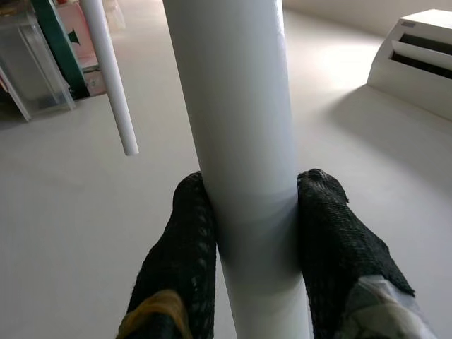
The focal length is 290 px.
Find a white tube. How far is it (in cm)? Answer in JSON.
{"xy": [229, 45], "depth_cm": 5.9}
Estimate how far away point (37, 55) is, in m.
0.84
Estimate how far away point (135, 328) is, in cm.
5.7
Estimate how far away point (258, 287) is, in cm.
8.5
